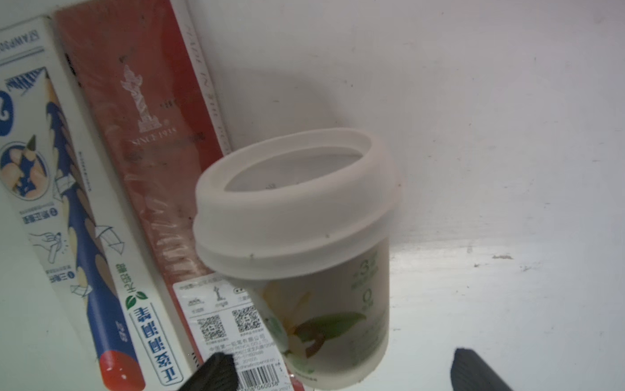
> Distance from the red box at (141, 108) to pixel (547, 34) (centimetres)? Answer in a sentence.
As the crow flies, pixel (547, 34) to the red box at (141, 108) is 17.0 centimetres.
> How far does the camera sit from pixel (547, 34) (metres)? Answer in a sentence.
Pixel (547, 34) has a depth from the camera of 0.116 metres.
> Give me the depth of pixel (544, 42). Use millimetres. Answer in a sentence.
Along the camera's viewing axis, pixel (544, 42) is 116 millimetres out.
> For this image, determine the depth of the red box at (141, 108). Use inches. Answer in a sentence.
The range from the camera to the red box at (141, 108) is 5.1 inches.
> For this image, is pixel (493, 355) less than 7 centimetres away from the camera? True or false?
False
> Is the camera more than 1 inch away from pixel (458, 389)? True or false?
True
